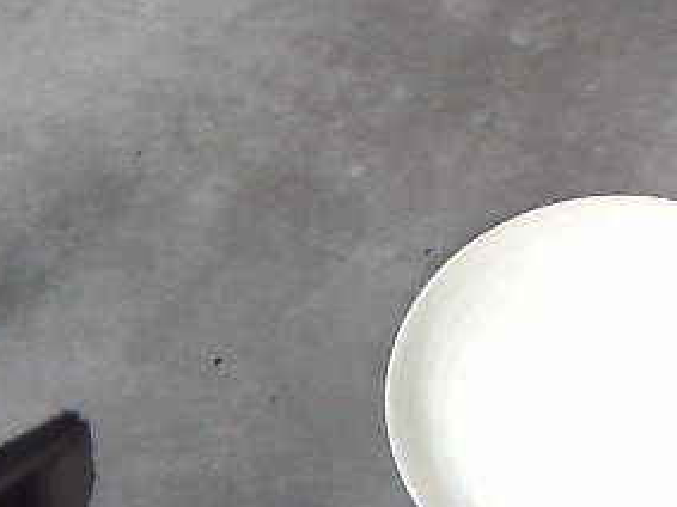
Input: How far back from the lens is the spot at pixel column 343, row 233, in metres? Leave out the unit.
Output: 0.596
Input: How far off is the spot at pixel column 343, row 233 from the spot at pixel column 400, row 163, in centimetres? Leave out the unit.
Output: 5.6
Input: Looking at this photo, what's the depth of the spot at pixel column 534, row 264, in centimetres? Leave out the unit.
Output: 53.0
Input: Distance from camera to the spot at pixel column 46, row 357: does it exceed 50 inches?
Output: No.
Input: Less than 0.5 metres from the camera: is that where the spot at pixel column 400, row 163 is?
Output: No.
